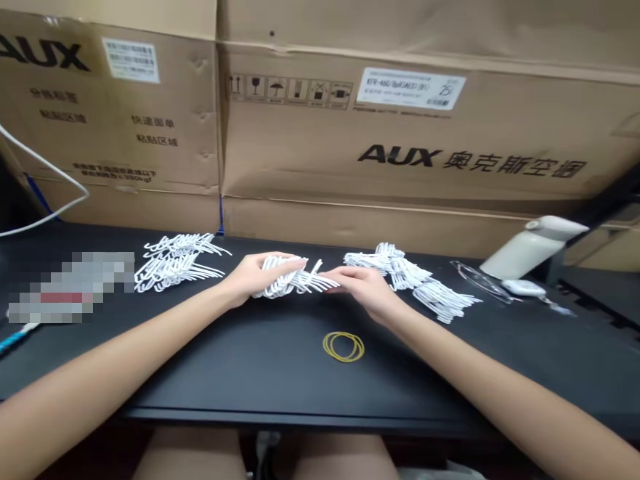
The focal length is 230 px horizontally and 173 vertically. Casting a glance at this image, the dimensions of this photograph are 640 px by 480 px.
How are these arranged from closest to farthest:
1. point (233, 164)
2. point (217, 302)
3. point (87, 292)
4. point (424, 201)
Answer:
point (217, 302) → point (87, 292) → point (233, 164) → point (424, 201)

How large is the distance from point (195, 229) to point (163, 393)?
15.46 inches

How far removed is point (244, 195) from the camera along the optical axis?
0.441 metres

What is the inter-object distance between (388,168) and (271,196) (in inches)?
8.66

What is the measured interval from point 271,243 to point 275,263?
0.225 meters

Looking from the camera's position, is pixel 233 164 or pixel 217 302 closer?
pixel 217 302

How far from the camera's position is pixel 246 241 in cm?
51.7

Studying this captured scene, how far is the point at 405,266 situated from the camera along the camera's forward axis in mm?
443

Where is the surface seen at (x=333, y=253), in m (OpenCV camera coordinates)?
(0.028, 0.041, 0.531)

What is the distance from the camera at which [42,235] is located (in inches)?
13.63

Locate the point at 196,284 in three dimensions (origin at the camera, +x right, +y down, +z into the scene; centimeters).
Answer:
(-20.1, 9.5, 33.8)

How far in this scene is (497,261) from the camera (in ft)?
1.882

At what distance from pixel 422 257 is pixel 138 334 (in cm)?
65.7

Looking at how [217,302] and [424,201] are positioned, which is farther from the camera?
[424,201]

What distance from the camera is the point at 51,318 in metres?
0.239

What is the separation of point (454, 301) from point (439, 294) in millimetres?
22

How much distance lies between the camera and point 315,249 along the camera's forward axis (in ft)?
1.741

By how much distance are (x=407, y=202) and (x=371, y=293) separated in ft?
1.010

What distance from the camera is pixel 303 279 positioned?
29.8cm

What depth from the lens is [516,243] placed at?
0.543m

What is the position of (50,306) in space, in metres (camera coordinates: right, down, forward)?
(-0.357, 0.117, 0.238)

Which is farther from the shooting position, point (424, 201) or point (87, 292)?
point (424, 201)

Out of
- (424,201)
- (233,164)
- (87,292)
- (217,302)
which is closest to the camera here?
(217,302)
